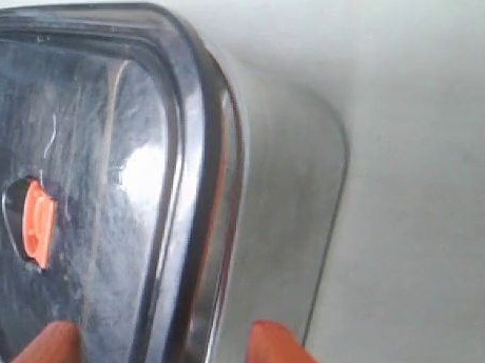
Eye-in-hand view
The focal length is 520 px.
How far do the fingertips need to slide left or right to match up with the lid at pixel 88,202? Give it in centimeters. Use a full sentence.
The sideways correction needed to align the end effector with the lid at pixel 88,202 is 2.3 centimeters to the left.
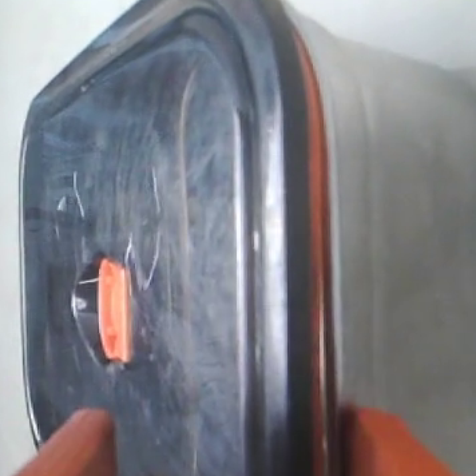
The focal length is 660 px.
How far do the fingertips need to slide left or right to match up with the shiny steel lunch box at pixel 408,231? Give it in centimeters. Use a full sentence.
The sideways correction needed to align the end effector with the shiny steel lunch box at pixel 408,231 is 3.7 centimeters to the right.
